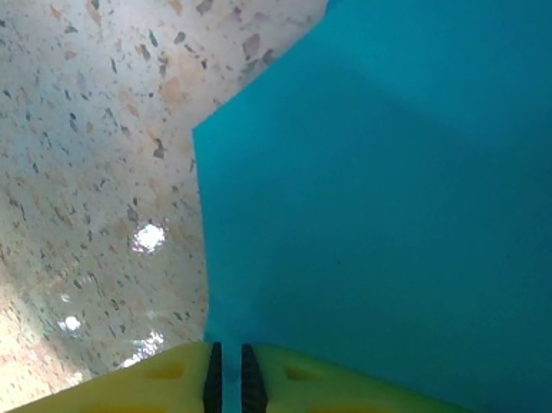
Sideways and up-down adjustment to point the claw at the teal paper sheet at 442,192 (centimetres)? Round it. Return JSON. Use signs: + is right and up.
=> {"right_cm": 2, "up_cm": 4}
